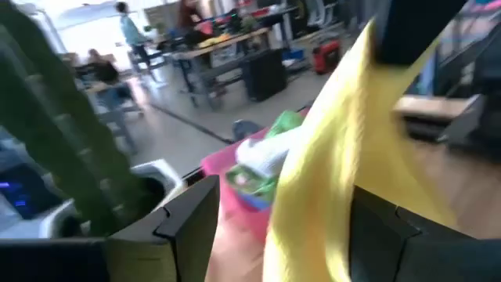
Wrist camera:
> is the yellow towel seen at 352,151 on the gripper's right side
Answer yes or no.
yes
